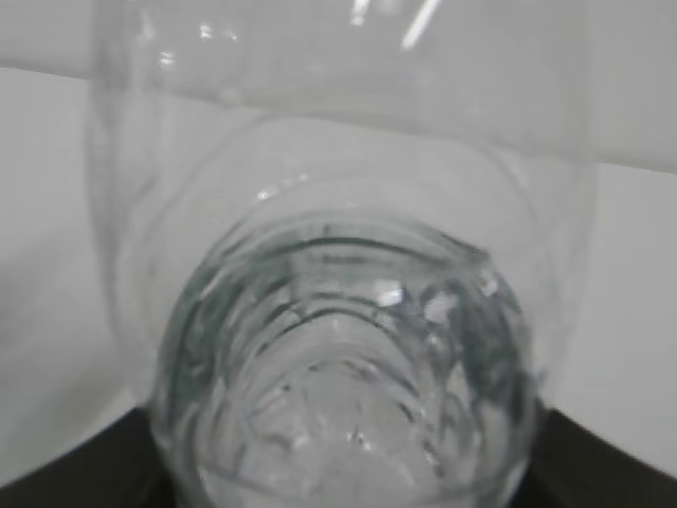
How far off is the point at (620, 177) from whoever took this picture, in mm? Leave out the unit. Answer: 449
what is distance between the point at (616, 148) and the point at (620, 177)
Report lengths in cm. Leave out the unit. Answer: 3.3
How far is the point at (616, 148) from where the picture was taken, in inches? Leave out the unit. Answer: 18.4
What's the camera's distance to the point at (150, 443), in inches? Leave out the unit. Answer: 2.9
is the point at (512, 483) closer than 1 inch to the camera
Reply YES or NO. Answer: NO.
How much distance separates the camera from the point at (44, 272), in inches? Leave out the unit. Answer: 14.0
